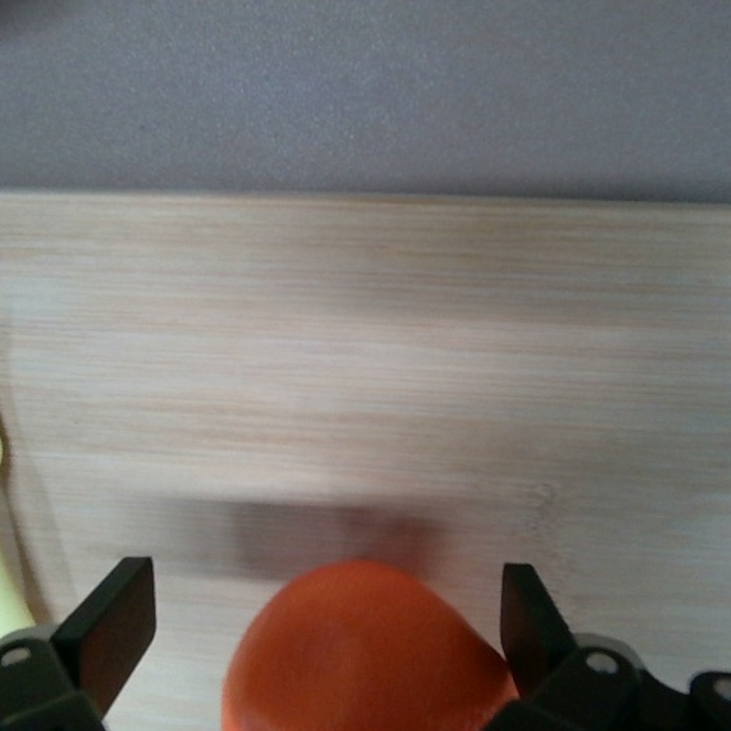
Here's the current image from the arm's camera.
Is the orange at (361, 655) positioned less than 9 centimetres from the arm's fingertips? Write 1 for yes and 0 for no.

1

